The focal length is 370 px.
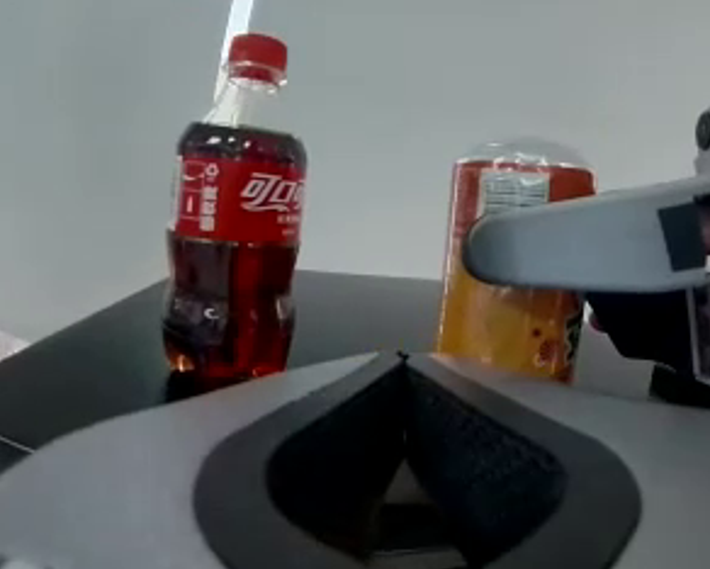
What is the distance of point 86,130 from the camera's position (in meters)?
0.610

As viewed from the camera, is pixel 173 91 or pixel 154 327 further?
pixel 173 91

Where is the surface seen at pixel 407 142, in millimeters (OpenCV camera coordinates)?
(93, -256, 623)

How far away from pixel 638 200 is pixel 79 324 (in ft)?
0.941

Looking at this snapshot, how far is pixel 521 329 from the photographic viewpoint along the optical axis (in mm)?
143

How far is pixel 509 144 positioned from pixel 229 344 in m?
0.647

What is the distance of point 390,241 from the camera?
66.9 centimetres

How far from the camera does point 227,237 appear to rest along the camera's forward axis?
5.70 inches

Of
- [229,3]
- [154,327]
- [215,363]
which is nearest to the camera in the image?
[215,363]

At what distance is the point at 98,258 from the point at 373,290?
0.597 m

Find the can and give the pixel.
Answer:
(511, 293)

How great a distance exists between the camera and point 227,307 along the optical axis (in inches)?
6.14

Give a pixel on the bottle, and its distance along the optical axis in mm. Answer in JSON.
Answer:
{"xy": [234, 241], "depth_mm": 146}

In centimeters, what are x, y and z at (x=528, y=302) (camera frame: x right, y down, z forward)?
(6.9, 1.0, 14.0)

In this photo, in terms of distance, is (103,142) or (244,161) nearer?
(244,161)

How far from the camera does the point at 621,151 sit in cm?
63.1

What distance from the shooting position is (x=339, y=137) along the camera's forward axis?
621 mm

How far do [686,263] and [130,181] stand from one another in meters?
0.784

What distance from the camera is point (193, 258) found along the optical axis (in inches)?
5.85
